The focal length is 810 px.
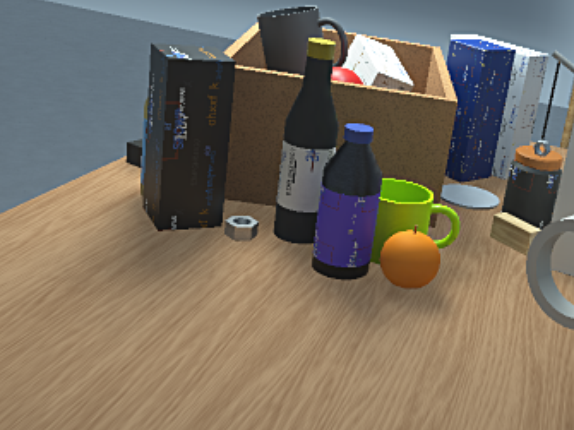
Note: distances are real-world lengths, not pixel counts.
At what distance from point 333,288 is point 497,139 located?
514 millimetres

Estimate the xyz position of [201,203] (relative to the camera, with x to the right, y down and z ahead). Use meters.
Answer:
(-0.093, -0.014, 0.957)

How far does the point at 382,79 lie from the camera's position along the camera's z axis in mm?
1158

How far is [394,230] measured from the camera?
35.48 inches

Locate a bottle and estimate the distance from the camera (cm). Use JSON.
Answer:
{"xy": [348, 208], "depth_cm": 84.6}

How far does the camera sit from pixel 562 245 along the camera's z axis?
0.932 m

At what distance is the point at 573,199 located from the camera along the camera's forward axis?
91.0 centimetres

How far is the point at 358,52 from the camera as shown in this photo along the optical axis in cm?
122.3

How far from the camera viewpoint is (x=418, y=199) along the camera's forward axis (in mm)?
954

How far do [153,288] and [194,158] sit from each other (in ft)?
0.568

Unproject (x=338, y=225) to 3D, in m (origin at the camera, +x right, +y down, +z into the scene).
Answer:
(0.054, 0.011, 0.855)

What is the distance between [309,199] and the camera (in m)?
0.933

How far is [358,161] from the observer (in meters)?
0.838

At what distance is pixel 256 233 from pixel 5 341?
0.316 metres

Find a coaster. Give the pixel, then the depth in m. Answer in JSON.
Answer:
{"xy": [468, 197], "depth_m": 1.151}
